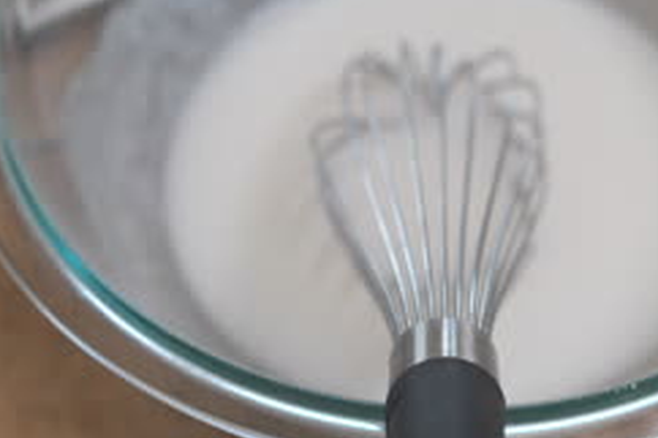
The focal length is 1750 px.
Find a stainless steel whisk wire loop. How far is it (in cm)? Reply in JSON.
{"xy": [436, 180], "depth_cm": 53.7}
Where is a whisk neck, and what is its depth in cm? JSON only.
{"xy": [444, 346], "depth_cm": 43.0}
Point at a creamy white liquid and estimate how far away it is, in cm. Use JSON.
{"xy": [585, 229], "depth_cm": 53.4}
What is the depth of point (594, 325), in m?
0.513
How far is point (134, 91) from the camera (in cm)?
55.4
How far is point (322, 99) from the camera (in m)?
0.569
